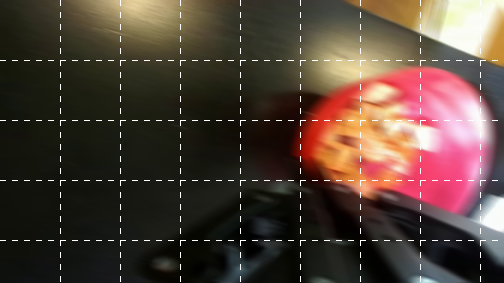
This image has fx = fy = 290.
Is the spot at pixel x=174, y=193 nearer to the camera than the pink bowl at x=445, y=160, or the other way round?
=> pink bowl at x=445, y=160
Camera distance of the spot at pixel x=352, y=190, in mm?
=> 127
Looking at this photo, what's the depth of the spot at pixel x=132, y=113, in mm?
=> 219
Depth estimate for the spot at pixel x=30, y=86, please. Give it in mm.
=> 206
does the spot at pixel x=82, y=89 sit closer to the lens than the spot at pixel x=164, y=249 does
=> no
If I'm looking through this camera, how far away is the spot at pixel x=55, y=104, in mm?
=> 210
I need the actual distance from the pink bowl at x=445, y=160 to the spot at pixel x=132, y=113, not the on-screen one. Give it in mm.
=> 222
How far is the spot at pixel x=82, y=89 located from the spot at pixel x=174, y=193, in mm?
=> 102
